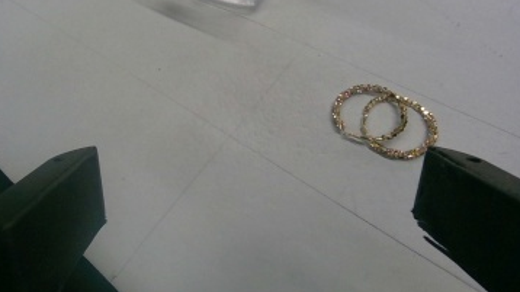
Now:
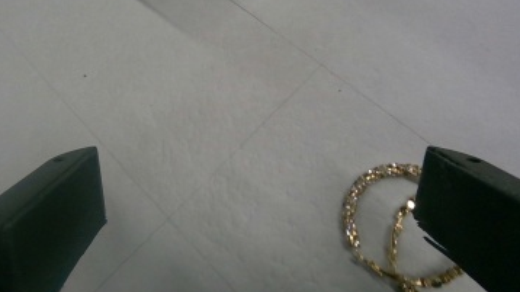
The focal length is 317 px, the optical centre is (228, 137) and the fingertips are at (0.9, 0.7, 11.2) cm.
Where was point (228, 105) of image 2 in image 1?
[254, 71]
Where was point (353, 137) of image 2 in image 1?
[331, 77]
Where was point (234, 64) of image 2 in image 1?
[253, 51]
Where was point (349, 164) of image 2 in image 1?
[331, 92]
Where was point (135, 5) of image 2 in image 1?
[184, 27]
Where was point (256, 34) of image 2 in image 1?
[263, 33]
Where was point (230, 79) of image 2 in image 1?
[252, 58]
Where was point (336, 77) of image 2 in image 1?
[315, 49]
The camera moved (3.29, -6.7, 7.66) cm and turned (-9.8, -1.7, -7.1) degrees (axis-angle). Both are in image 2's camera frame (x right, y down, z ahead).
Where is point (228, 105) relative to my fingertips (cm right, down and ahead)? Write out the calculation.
Match in image 1: (254, 71)
Lens distortion: small
With the camera's turn undone = (254, 71) rotated by (9.8, 1.7, 7.1) degrees = (277, 16)
Parallax in y = 16 − 105 = -89 px
Pixels from centre = 16 − 137 = -121 px
Depth = (focal length × move down − pixels from centre × move ahead) ÷ parallax = (317 × (-6.7) − (-121) × 7.66) ÷ (-89) = (-2123.9 − (-926.86)) ÷ (-89) = -1197.04 ÷ (-89) = 13.4 cm
Right of the camera = (x − centre x) × depth ÷ focal length = (228 − 228) × 13.4 ÷ 317 = 0.0 cm
Down from the camera = (y − centre y) × depth ÷ focal length = (105 − 137) × 13.4 ÷ 317 = -1.4 cm
From the fingertips = (right, down, depth) − fingertips = (0.0, -1.4, 13.4) − (0.9, 0.7, 11.2) = (-0.9, -2.1, 2.2) cm
Would the fingertips close on that exact spot? no
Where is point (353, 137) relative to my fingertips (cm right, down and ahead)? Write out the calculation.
Match in image 1: (331, 77)
Lens distortion: small
With the camera's turn undone = (331, 77) rotated by (9.8, 1.7, 7.1) degrees = (357, 32)
Parallax in y = 32 − 137 = -105 px
Pixels from centre = 32 − 137 = -105 px
Depth = (focal length × move down − pixels from centre × move ahead) ÷ parallax = (317 × (-6.7) − (-105) × 7.66) ÷ (-105) = (-2123.9 − (-804.3)) ÷ (-105) = -1319.6 ÷ (-105) = 12.6 cm
Right of the camera = (x − centre x) × depth ÷ focal length = (353 − 228) × 12.6 ÷ 317 = 5.0 cm
Down from the camera = (y − centre y) × depth ÷ focal length = (137 − 137) × 12.6 ÷ 317 = 0.0 cm
From the fingertips = (right, down, depth) − fingertips = (5.0, 0.0, 12.6) − (0.9, 0.7, 11.2) = (4.1, -0.7, 1.4) cm
Would the fingertips close on that exact spot? maybe
